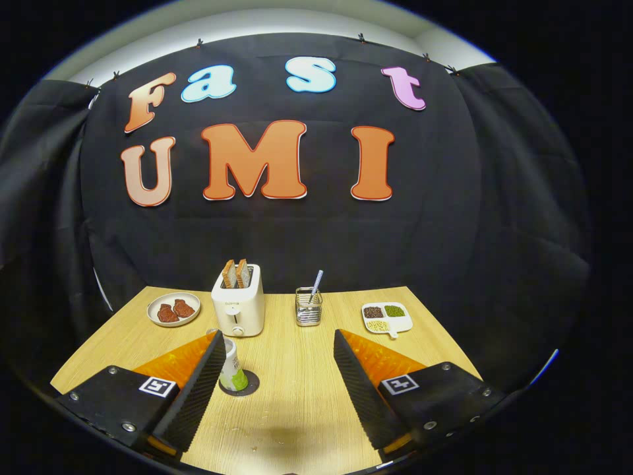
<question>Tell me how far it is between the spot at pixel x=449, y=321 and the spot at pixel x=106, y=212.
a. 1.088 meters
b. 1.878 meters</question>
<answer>b</answer>
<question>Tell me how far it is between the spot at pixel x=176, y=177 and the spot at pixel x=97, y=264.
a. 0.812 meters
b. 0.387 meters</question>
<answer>a</answer>
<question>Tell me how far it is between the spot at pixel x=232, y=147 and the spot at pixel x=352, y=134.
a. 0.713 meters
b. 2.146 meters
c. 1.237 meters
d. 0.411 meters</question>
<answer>d</answer>
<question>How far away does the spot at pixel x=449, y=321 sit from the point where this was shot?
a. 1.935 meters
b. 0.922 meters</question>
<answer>b</answer>
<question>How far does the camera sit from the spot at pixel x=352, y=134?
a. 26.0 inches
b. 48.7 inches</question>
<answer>a</answer>
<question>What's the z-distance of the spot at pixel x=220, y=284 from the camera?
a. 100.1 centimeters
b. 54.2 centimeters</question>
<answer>b</answer>
